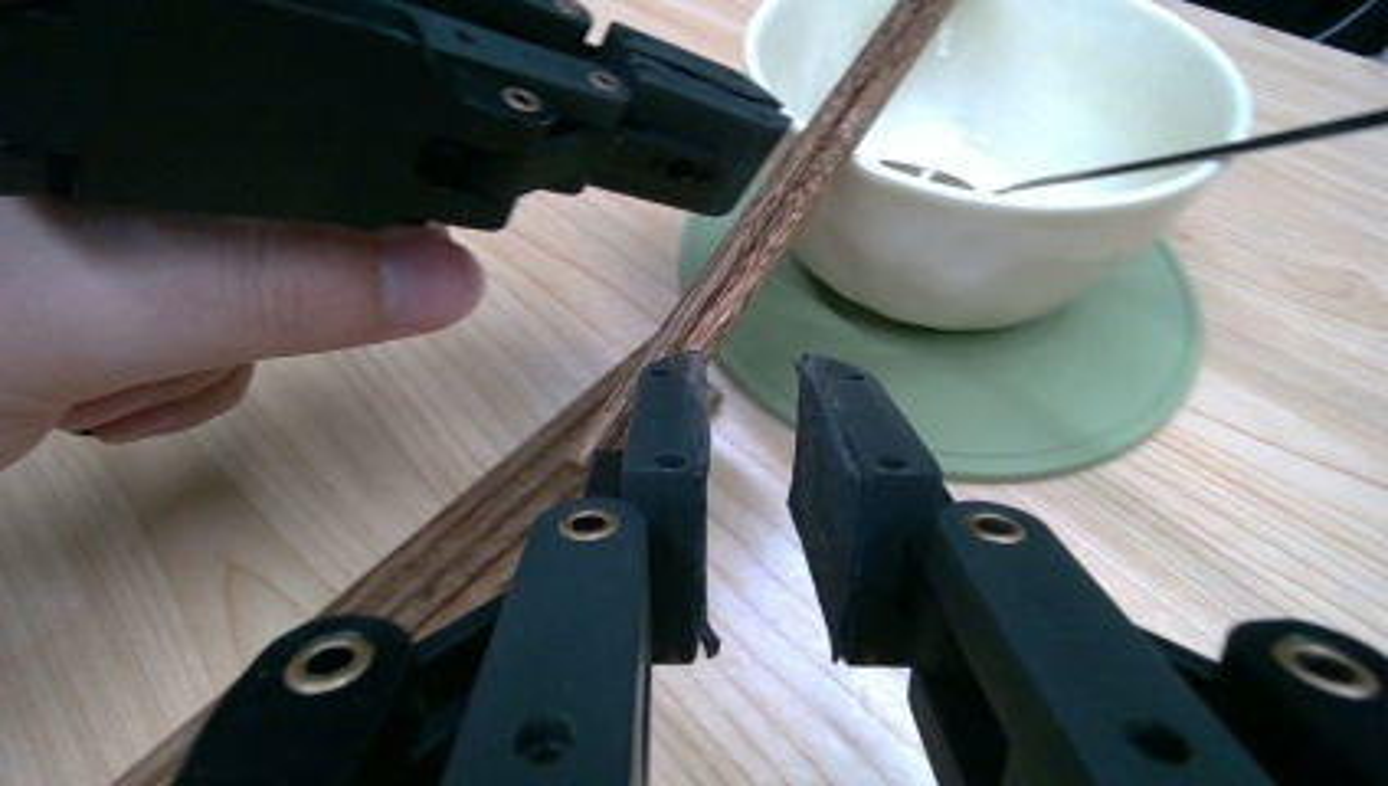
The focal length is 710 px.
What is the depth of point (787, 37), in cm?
20.4
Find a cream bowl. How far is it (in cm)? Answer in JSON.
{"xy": [1068, 86], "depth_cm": 21.3}
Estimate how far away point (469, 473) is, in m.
0.184
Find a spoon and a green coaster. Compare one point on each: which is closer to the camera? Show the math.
Spoon: pixel (1232, 149), depth: about 14.9 cm
Green coaster: pixel (1029, 401), depth: about 19.3 cm
Comparison: 14.9 < 19.3
Closer: spoon
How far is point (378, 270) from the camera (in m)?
0.110
